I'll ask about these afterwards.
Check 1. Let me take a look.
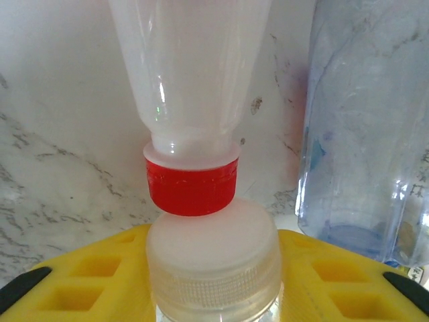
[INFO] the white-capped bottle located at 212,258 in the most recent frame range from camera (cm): 7.0
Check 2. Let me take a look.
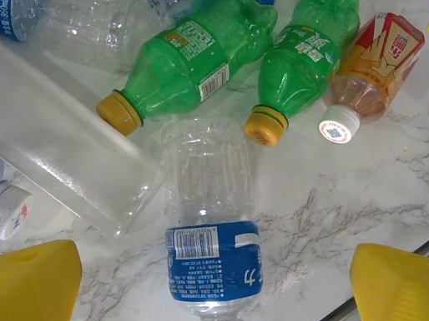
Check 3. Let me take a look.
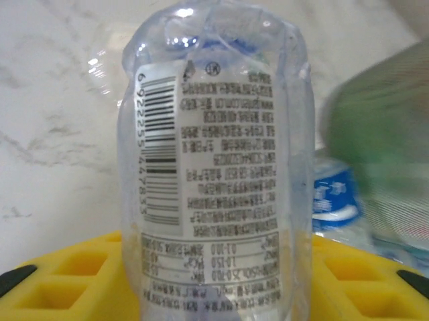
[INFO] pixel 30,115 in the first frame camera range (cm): 8.0
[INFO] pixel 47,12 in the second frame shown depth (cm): 21.6
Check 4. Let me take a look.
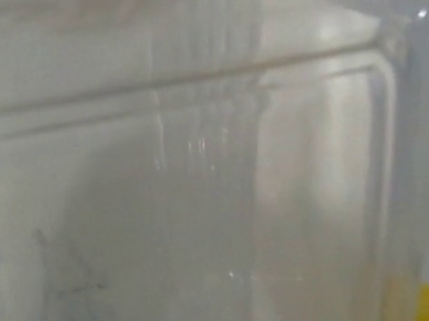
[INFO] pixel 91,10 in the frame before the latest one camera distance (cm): 20.9
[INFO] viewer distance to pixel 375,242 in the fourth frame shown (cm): 14.4
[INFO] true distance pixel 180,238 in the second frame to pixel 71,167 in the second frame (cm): 8.0
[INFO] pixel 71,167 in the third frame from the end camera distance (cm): 19.8
